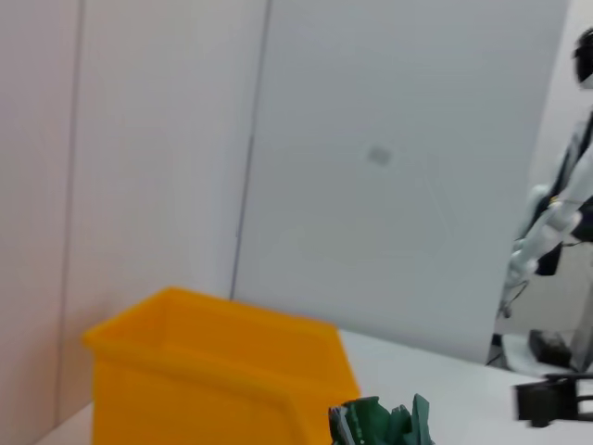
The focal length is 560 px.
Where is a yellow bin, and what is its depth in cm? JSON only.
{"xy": [196, 368], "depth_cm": 43.7}
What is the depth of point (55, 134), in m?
0.461
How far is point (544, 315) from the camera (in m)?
2.306
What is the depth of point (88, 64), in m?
0.481
